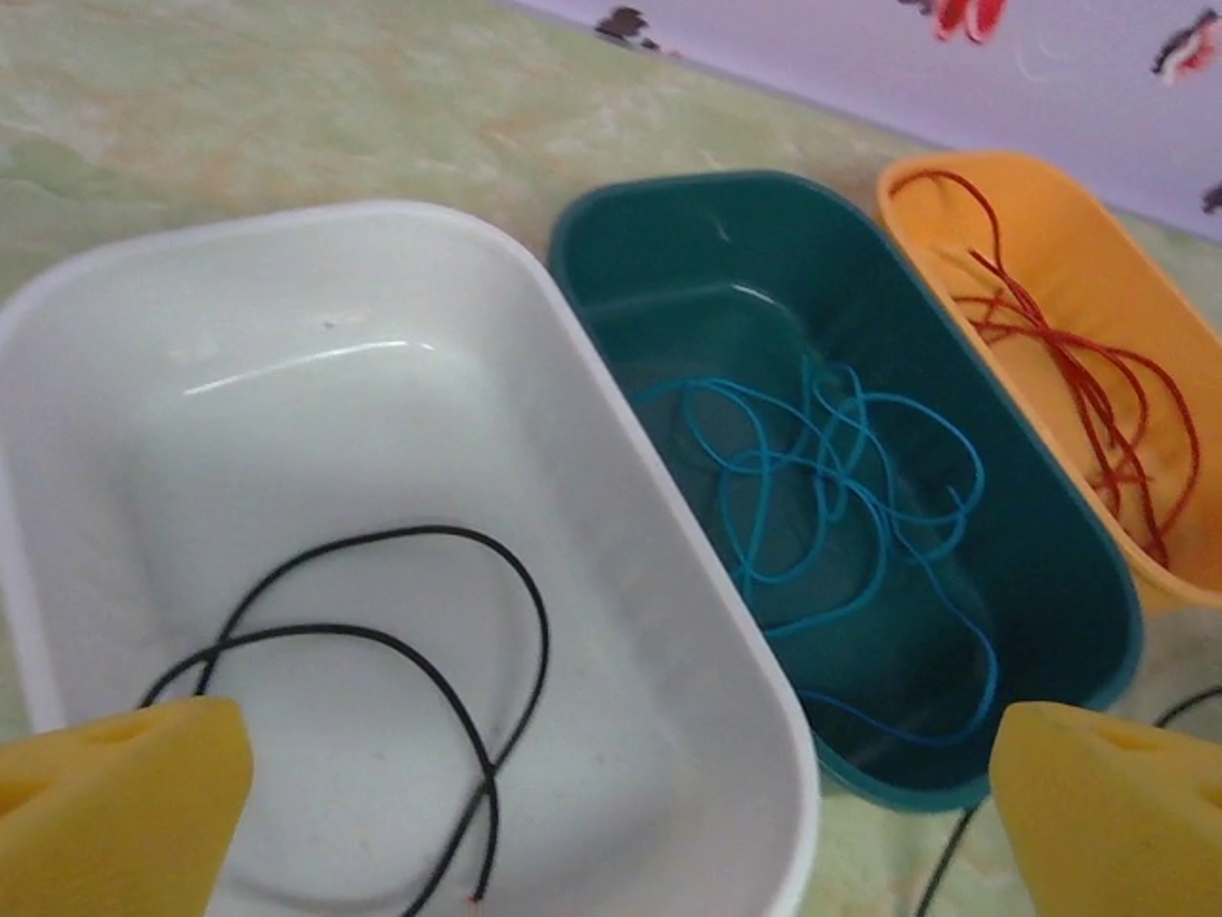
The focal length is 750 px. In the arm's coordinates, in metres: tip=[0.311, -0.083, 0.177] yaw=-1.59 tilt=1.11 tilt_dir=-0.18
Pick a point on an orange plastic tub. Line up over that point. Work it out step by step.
Orange plastic tub: at (1096, 287)
Going straight down, the gripper lands at: (457, 830)
Error right in the picture ≈ 0.308 m
Error up in the picture ≈ 0.281 m
Picture right, in the arm's axes = (cos(yaw), sin(yaw)) = (cos(-1.59), sin(-1.59)) = (-0.019, -1.000)
Picture up, in the arm's axes = (-sin(yaw), cos(yaw)) = (1.000, -0.019)
Move = error right · picture right + error up · picture up = 0.308 · (-0.019, -1.000) + 0.281 · (1.000, -0.019) = (0.275, -0.313) m
Target = tip + move = (0.311, -0.083) + (0.275, -0.313) = (0.586, -0.396) m
Distance to move = √(0.275² + (-0.313)²) = 0.417 m
Lined up to begin with (within 0.02 m)? 0.417 ≥ 0.02, so no
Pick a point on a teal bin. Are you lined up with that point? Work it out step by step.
Teal bin: at (739, 276)
Going straight down, the gripper lands at: (457, 830)
Error right in the picture ≈ 0.101 m
Error up in the picture ≈ 0.247 m
Picture right, in the arm's axes = (cos(yaw), sin(yaw)) = (cos(-1.59), sin(-1.59)) = (-0.019, -1.000)
Picture up, in the arm's axes = (-sin(yaw), cos(yaw)) = (1.000, -0.019)
Move = error right · picture right + error up · picture up = 0.101 · (-0.019, -1.000) + 0.247 · (1.000, -0.019) = (0.245, -0.106) m
Target = tip + move = (0.311, -0.083) + (0.245, -0.106) = (0.556, -0.189) m
Distance to move = √(0.245² + (-0.106)²) = 0.267 m
Lined up (within 0.02 m)? 0.267 ≥ 0.02, so no
